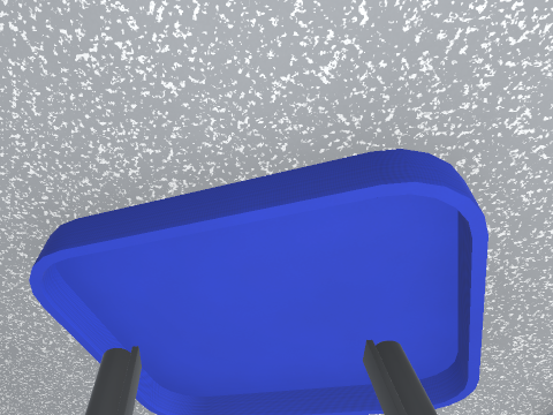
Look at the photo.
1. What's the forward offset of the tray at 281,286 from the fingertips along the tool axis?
Estimated 2.2 cm.
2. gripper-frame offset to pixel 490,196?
Move the gripper 6.8 cm to the right, 5.2 cm up and 0.8 cm forward.
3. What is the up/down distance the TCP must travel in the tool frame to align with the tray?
Moving 1.0 cm up aligns it.
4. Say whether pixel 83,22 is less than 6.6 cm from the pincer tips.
no
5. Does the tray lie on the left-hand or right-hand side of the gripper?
Right, that's it.
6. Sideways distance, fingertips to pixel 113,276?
5.0 cm to the left.
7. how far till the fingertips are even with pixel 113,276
Around 2.8 cm forward.
